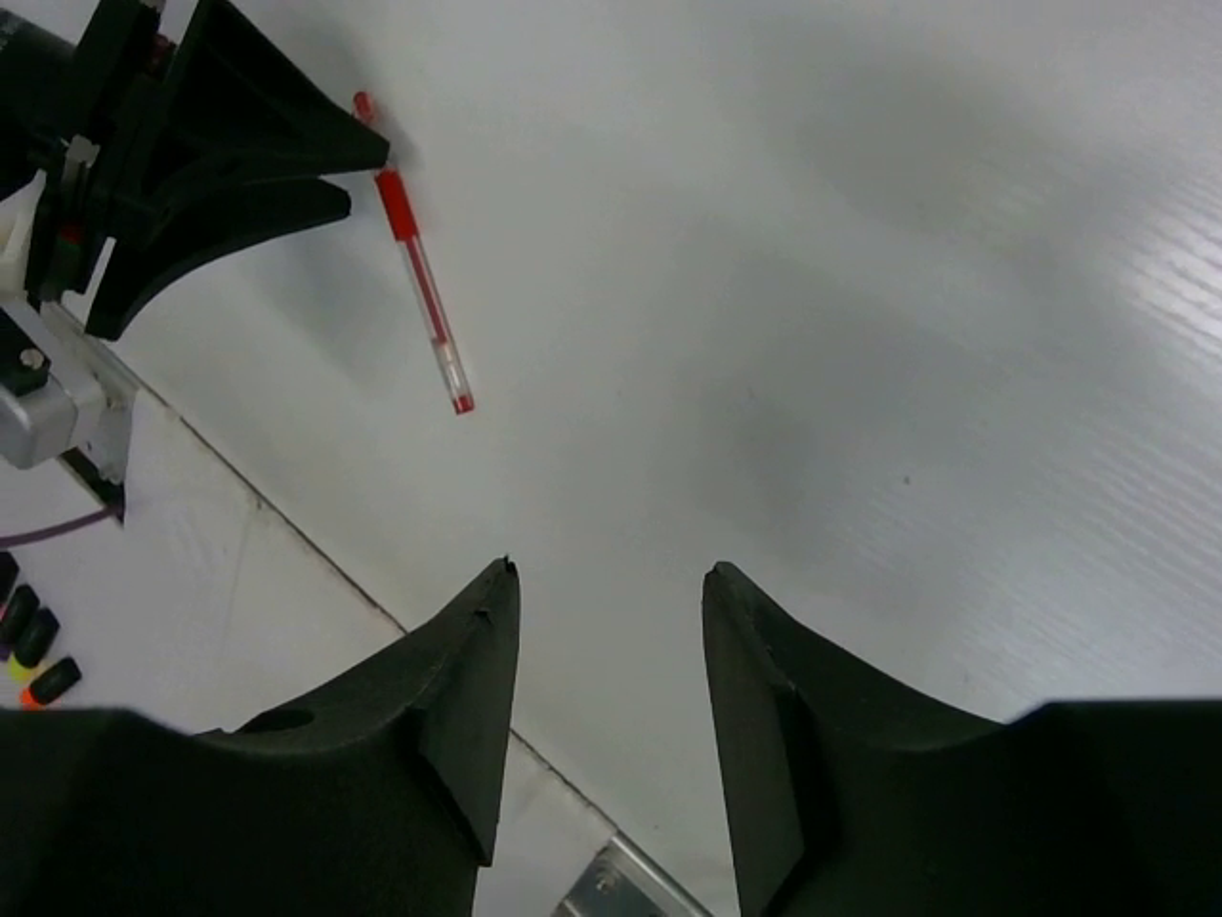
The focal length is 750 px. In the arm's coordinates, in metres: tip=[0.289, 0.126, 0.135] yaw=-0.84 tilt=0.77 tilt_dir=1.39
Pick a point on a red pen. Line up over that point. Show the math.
Red pen: at (388, 180)
Going straight down, the gripper lands at: (823, 430)
Offset right in the image ≈ -0.200 m
Offset up in the image ≈ 0.096 m
Image right, in the arm's axes = (cos(yaw), sin(yaw)) = (cos(-0.84), sin(-0.84)) = (0.667, -0.745)
Image up, in the arm's axes = (-sin(yaw), cos(yaw)) = (0.745, 0.667)
Move = offset right × image right + offset up × image up = -0.200 × (0.667, -0.745) + 0.096 × (0.745, 0.667) = (-0.062, 0.213) m
New position = tip + move = (0.289, 0.126) + (-0.062, 0.213) = (0.227, 0.339) m
Distance to move = √((-0.062)² + 0.213²) = 0.222 m
Already lined up (within 0.02 m)? 0.222 ≥ 0.02, so no
